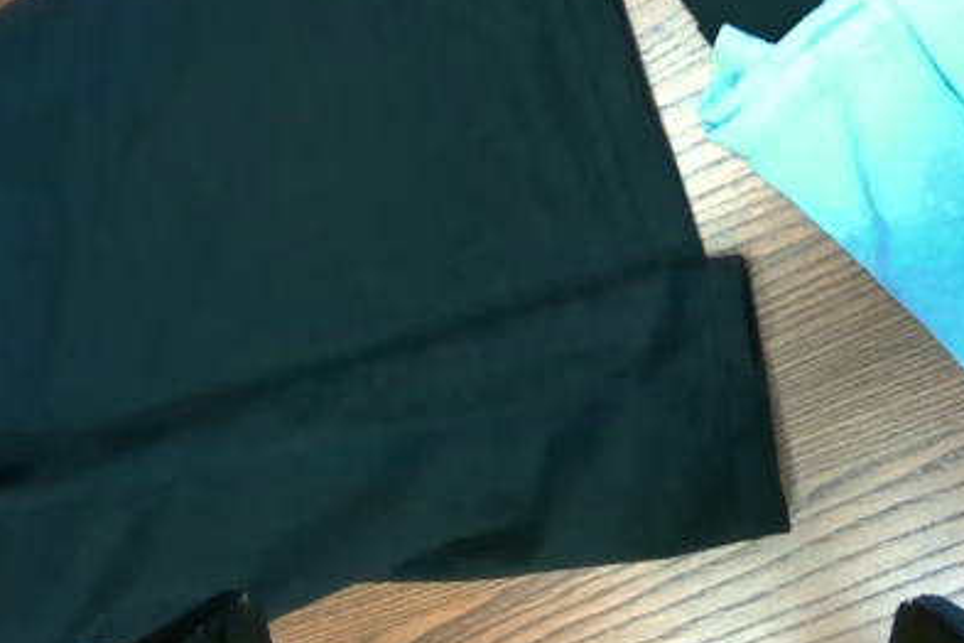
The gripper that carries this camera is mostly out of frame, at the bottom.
How far is the dark cloth at (275,322) from the end of the gripper fingers? I need it in m. Number only.
=> 0.300
